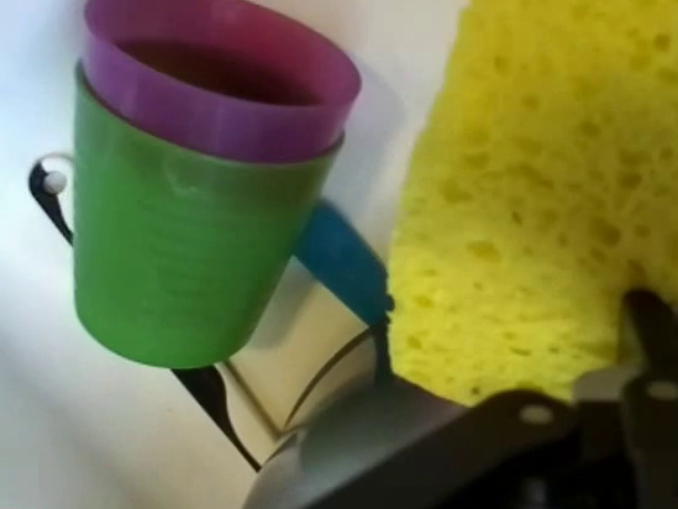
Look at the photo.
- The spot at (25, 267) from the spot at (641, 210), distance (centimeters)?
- 25.8 cm
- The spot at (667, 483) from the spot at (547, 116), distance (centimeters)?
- 8.1 cm
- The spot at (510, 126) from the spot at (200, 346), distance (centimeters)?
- 16.3 cm
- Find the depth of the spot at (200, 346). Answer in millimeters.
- Looks like 298 mm.
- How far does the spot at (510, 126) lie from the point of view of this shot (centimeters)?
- The camera is 16.2 cm from the spot at (510, 126).
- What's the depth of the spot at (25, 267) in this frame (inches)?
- That's 13.9 in.
